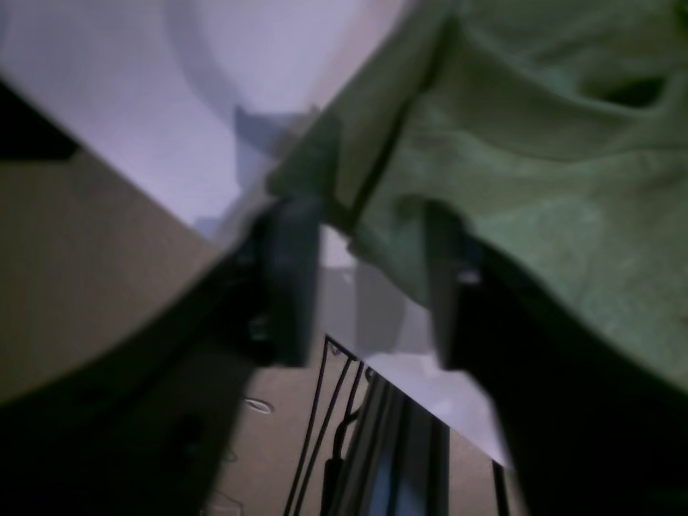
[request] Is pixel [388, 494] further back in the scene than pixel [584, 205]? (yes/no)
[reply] Yes.
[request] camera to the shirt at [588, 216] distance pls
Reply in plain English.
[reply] The camera is separated from the shirt at [588, 216] by 13.1 centimetres.
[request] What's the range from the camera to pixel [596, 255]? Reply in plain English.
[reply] Pixel [596, 255] has a depth from the camera of 13.3 centimetres.
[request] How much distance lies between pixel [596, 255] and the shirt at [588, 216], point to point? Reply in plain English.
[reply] In the real scene, pixel [596, 255] and the shirt at [588, 216] are separated by 1.5 centimetres, point to point.
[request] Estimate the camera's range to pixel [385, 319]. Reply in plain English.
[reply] In camera coordinates, pixel [385, 319] has a depth of 18.3 centimetres.
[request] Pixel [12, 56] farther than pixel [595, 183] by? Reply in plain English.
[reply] The depth of pixel [12, 56] minus the depth of pixel [595, 183] comes out to 5.6 centimetres.
